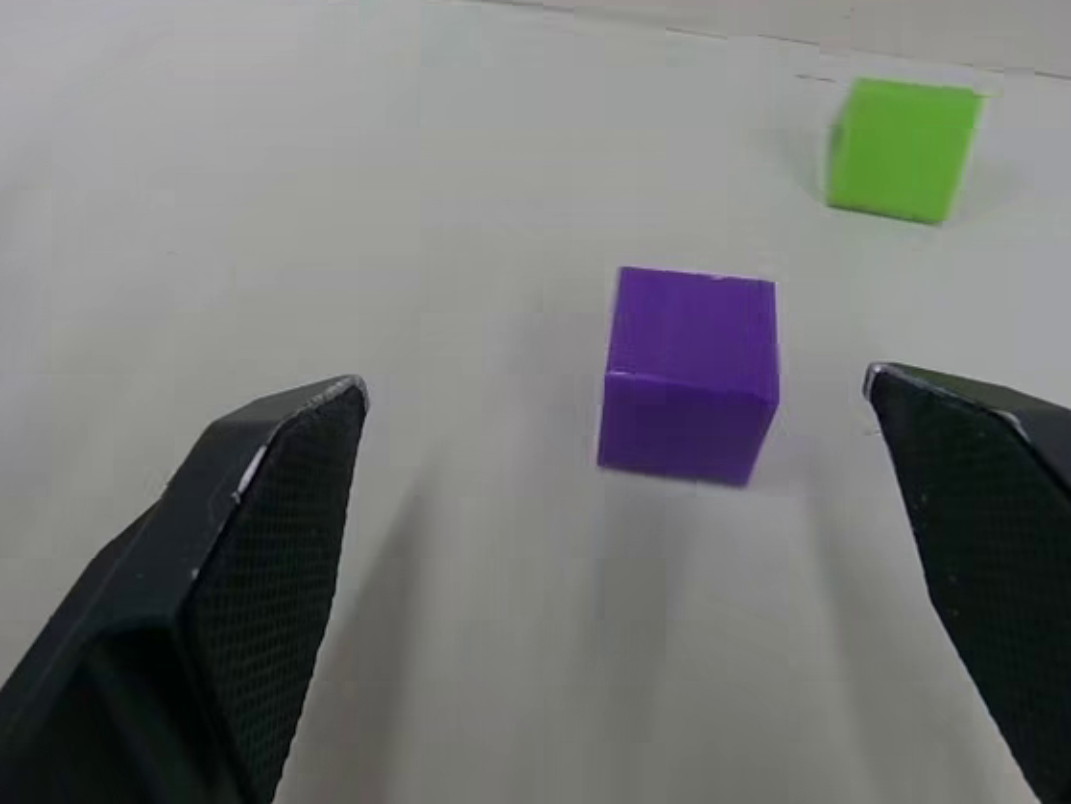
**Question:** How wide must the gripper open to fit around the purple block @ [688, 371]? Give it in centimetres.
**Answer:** 3 centimetres

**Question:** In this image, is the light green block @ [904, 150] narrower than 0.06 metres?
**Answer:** yes

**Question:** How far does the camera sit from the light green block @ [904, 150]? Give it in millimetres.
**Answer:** 176 millimetres

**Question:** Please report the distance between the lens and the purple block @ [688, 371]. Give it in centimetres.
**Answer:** 11 centimetres

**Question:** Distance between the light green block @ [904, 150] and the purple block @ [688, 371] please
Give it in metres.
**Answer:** 0.10 metres

